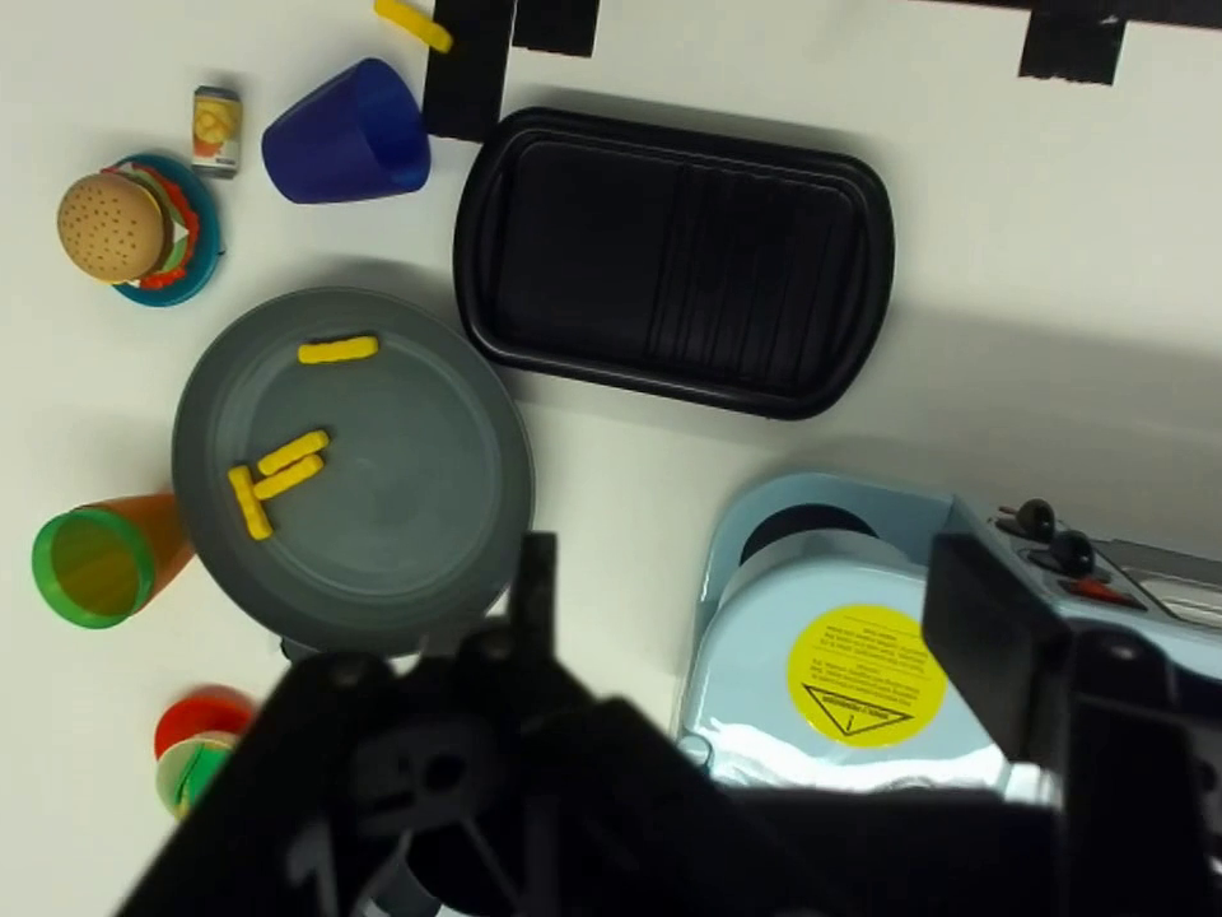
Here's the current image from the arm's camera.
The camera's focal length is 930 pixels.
> What's the span of the black ribbed tray along its longest direction? Round it.
0.26 metres.
> From this photo, how wide is the black ribbed tray? Round it.
0.16 metres.
> How far off is the black ribbed tray at (575, 242) from the dark round plate at (409, 483)? Round it.
0.20 metres.
> Nearer to camera: the black ribbed tray, or the red switch?
The red switch.
> Where along the depth axis is the dark round plate, counting from the camera? Round it.
0.64 metres.
